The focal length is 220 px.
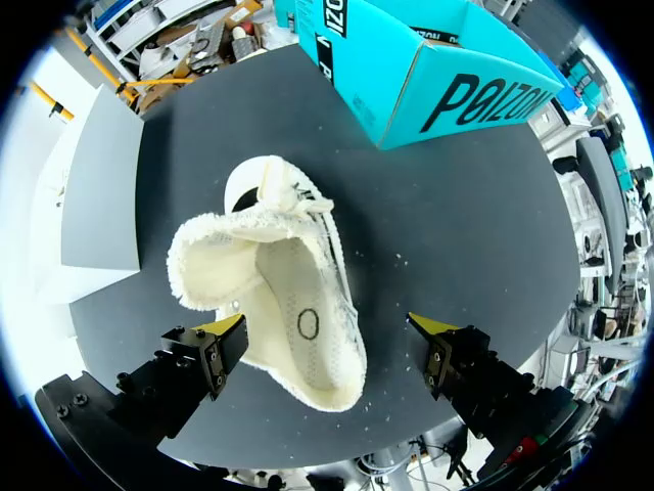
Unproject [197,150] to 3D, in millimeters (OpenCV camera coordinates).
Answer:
(-181, -128, 243)

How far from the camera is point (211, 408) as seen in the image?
202mm

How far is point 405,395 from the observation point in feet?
0.670

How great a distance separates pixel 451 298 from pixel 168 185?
0.398 m

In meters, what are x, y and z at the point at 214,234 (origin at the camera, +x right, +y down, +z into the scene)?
(-0.054, -0.004, 0.093)

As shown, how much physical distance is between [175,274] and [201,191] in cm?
18.2

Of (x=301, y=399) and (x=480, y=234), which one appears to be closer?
(x=301, y=399)

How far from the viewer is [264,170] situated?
162 millimetres

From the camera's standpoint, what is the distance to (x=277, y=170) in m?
0.155

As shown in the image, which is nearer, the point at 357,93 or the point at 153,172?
the point at 357,93

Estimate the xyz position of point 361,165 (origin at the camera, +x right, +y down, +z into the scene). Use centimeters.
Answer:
(3.9, -9.0, 23.7)

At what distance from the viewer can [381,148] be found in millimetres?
235

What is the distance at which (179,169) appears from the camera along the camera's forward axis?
9.43 inches

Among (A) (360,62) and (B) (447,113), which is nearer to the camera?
(A) (360,62)

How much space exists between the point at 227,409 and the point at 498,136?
1.928 feet

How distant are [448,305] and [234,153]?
32.0 centimetres

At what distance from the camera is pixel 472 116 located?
19.8 cm

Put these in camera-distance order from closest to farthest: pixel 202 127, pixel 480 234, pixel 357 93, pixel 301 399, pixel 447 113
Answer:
pixel 301 399, pixel 447 113, pixel 357 93, pixel 480 234, pixel 202 127

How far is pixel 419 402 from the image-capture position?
0.202 meters

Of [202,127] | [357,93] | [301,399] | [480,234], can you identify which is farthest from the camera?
[202,127]

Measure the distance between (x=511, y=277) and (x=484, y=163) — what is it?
0.558 feet

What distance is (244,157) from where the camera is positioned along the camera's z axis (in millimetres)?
240

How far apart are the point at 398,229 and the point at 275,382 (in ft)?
0.736
